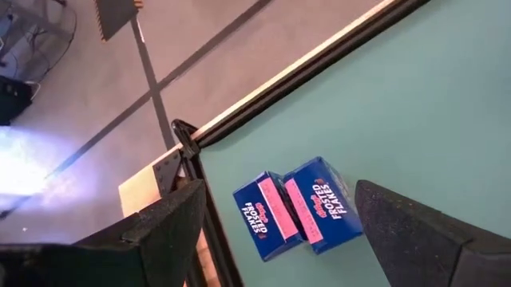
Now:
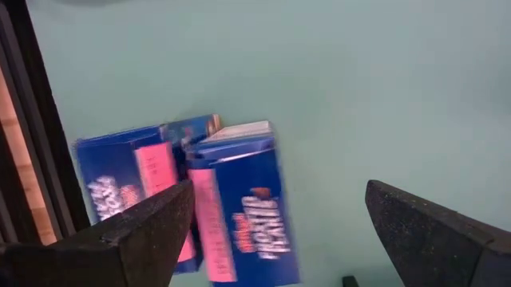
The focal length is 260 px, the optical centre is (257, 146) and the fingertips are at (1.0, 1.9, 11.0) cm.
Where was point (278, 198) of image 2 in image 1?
[329, 183]
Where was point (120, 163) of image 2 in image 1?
[252, 193]
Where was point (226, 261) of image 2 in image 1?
[314, 226]
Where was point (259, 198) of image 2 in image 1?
[320, 184]
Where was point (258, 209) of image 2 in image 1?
[321, 190]
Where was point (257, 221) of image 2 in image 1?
[323, 197]
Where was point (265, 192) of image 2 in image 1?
[322, 180]
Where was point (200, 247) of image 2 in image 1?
[300, 223]
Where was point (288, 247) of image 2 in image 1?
[344, 210]
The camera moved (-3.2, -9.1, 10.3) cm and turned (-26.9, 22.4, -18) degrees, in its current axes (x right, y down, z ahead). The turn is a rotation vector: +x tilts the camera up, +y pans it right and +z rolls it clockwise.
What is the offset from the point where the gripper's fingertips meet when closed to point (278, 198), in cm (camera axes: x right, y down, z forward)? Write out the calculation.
In image 1: (329, 183)
Lens distortion: small
Without the rotation = (329, 183) rotated by (26.9, -22.4, 18) degrees = (231, 63)
Disparity in y = 63 - 198 = -135 px
Pixels from centre = 63 - 146 = -83 px
Depth = (focal length * move down - pixels from centre * move ahead) / disparity = (260 * (-9.1) - (-83) * 10.3) / (-135) = (-2366 - (-854.9)) / (-135) = -1511.1 / (-135) = 11.2 cm
Right of the camera = (x - centre x) * depth / focal length = (278 - 257) * 11.2 / 260 = 0.9 cm
Down from the camera = (y - centre y) * depth / focal length = (198 - 146) * 11.2 / 260 = 2.2 cm
From the fingertips = (right, down, depth) - fingertips = (0.9, 2.2, 11.2) - (1.0, 1.9, 11.0) = (-0.1, 0.3, 0.2) cm
Between the fingers? yes
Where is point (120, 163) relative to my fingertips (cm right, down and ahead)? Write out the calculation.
In image 1: (252, 193)
Lens distortion: small
Without the rotation = (252, 193) rotated by (26.9, -22.4, 18) degrees = (146, 45)
Disparity in y = 45 - 163 = -118 px
Pixels from centre = 45 - 146 = -101 px
Depth = (focal length * move down - pixels from centre * move ahead) / disparity = (260 * (-9.1) - (-101) * 10.3) / (-118) = (-2366 - (-1040.3)) / (-118) = -1325.7 / (-118) = 11.2 cm
Right of the camera: about -6.0 cm
Down from the camera: about 0.8 cm
From the fingertips = (right, down, depth) - fingertips = (-6.0, 0.8, 11.2) - (1.0, 1.9, 11.0) = (-7.0, -1.1, 0.2) cm
Between the fingers? no
